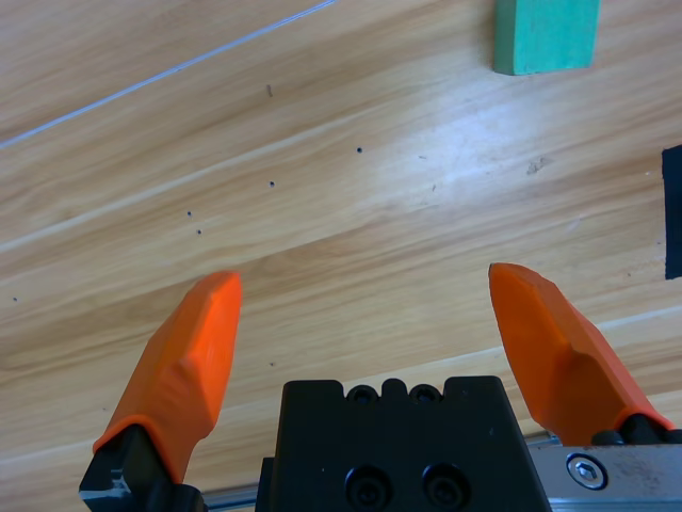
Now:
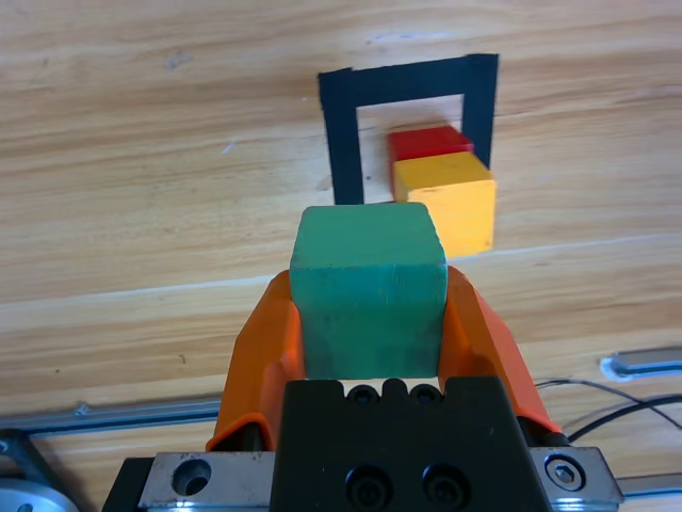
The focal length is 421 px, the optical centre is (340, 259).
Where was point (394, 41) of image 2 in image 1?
out of view
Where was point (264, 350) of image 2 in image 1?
on the gripper
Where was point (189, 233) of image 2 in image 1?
hidden
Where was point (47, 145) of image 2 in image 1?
[423, 248]
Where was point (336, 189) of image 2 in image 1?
[669, 241]
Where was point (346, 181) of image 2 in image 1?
[680, 233]
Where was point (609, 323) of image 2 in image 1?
out of view
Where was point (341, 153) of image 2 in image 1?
[677, 210]
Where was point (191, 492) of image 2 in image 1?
on the gripper
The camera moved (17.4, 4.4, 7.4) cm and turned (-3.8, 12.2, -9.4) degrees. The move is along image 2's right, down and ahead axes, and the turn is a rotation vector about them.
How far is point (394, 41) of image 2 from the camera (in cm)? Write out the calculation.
Same point in image 1: out of view, so can't triangulate
Depth ≈ 22.8 cm
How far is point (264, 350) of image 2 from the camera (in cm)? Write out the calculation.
Same point in image 1: it moves with the camera, so can't triangulate
Depth ≈ 9.9 cm
